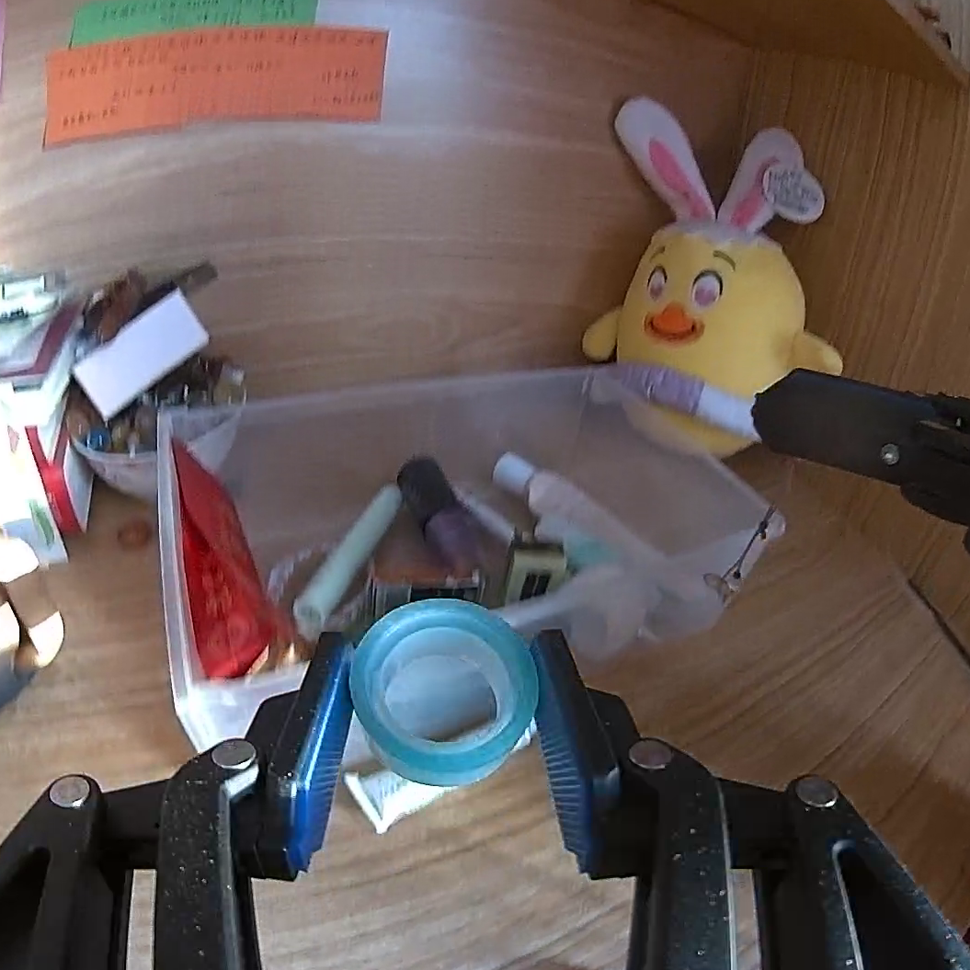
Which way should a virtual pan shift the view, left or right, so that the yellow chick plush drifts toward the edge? left
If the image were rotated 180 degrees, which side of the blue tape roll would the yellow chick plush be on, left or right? left
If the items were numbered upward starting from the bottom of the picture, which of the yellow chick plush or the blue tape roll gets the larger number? the yellow chick plush
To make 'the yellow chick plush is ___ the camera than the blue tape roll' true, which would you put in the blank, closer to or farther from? farther from
